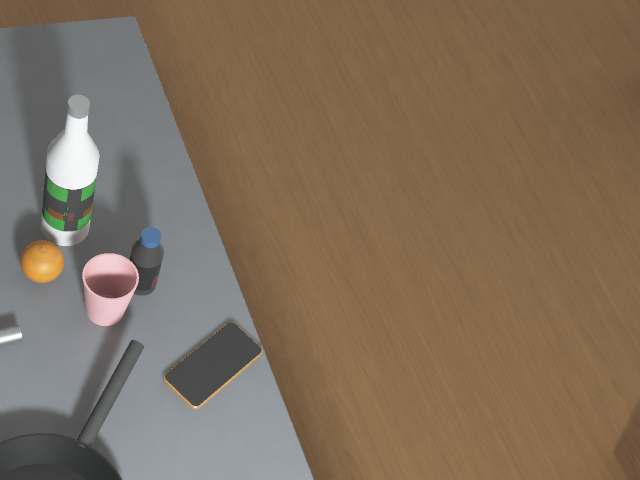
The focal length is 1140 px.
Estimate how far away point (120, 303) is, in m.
1.679
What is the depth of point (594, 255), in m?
3.291
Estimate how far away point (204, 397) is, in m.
1.703
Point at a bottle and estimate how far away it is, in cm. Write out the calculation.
Position in the image: (70, 178)
Edges: (46, 168), (96, 172)
Apparent size = sqrt((96 - 46)**2 + (172 - 168)**2) = 50 px
Physical size ~ 7.2 cm
Distance = focal length * physical size / apparent size = 1140 * 7.2 / 50 = 164.2 cm
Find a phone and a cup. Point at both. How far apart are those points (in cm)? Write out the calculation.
Phone: pixel (212, 365), depth ~ 173.7 cm
Cup: pixel (108, 283), depth ~ 174.9 cm
Gap across the image ~ 20.4 cm
Depth gap = 174.9 - 173.7 = 1.2 cm
Total distance = sqrt(gap across the image**2 + depth gap**2) = sqrt(20.4**2 + 1.2**2) = 20.4 cm
